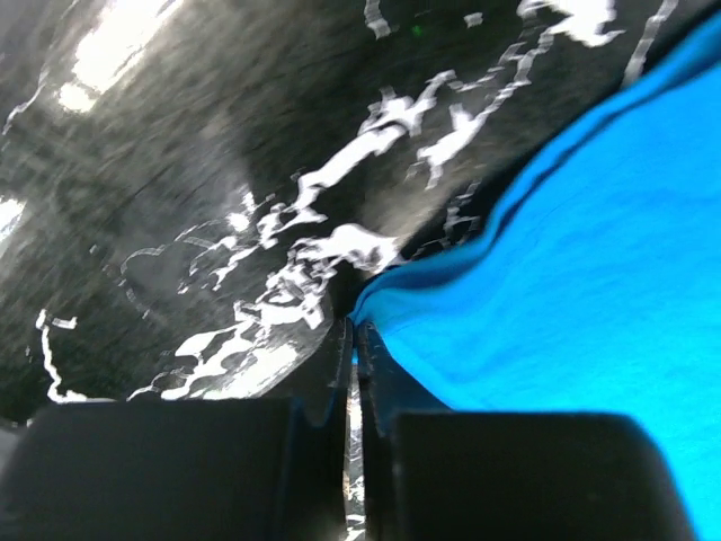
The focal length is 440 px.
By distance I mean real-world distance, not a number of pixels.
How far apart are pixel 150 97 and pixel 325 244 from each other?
5.7 cm

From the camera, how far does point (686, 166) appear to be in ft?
0.396

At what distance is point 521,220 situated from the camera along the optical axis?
0.128 meters

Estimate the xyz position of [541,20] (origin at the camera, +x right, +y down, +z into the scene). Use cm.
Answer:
(4.0, -5.7, 9.8)

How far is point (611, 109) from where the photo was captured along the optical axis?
4.35 inches

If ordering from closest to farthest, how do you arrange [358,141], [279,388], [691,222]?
[279,388] < [358,141] < [691,222]

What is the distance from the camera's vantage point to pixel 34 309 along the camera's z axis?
5.28 inches

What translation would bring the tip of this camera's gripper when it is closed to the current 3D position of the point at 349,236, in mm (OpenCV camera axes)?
(-2, -30, -21)

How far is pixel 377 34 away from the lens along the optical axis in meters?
0.097

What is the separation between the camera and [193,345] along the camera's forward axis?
150 millimetres

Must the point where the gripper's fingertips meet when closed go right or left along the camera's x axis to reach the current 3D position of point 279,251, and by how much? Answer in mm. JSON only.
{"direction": "left", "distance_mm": 22}

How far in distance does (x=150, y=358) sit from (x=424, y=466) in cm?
14.4

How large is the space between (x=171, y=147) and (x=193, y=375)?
86mm

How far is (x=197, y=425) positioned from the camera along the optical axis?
0.033 metres

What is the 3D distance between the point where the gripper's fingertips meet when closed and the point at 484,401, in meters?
0.069

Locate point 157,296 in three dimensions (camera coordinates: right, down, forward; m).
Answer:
(-0.064, 0.007, 0.136)

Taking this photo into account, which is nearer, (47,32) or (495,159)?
(47,32)

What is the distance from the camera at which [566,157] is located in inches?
4.61

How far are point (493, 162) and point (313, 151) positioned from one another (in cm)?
4.8

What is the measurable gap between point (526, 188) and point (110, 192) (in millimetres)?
112

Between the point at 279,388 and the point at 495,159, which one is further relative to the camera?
the point at 495,159

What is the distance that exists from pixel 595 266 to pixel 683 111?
5.0 centimetres

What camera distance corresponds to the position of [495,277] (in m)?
0.140

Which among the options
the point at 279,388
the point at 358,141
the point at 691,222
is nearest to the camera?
the point at 279,388

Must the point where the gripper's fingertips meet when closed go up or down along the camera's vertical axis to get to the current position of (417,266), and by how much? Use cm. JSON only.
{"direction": "up", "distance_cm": 2.2}

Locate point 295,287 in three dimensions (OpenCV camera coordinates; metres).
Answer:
(-0.021, 0.004, 0.138)

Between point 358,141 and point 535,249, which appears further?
point 535,249
